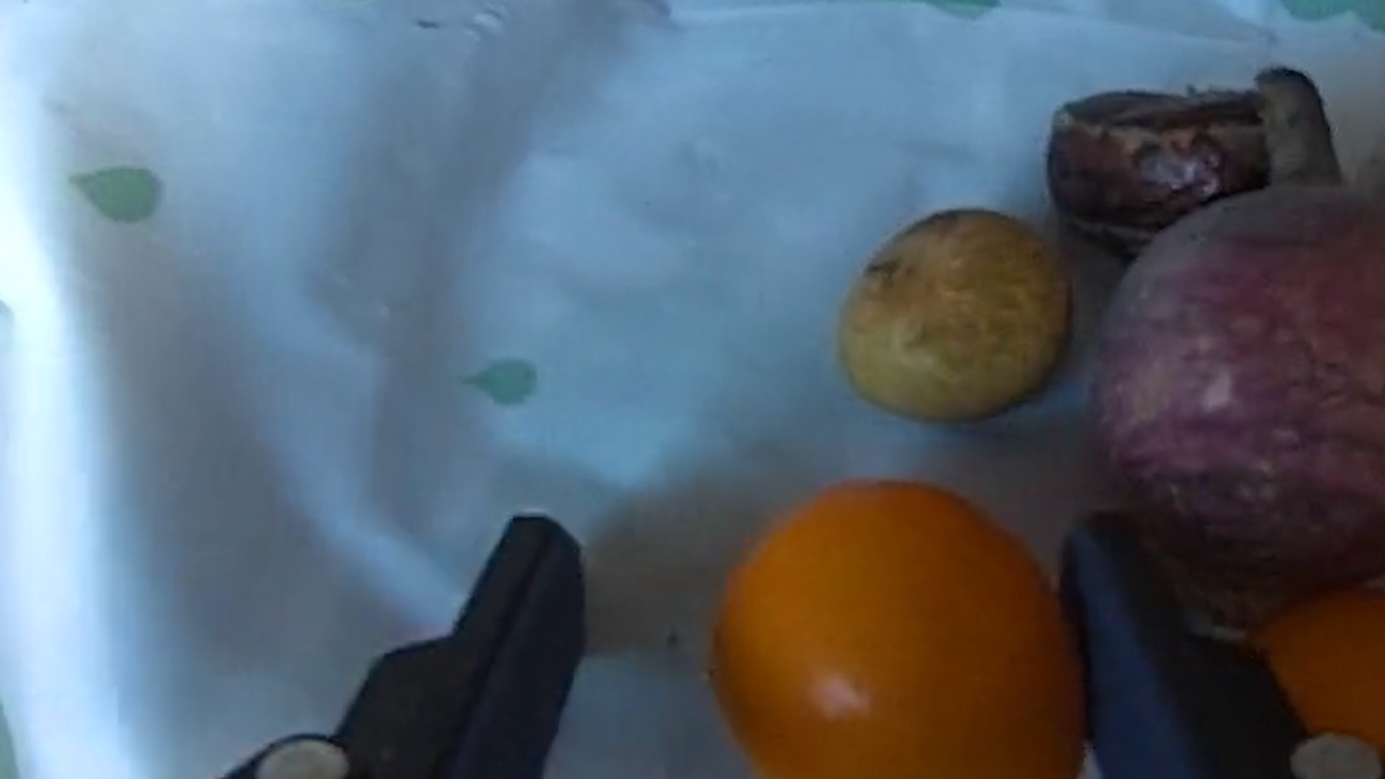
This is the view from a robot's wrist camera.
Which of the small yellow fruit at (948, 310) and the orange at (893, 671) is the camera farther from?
The small yellow fruit.
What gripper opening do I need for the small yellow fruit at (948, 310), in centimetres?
~2.8 cm.
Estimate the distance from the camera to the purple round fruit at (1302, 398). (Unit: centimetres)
~10.8 cm.
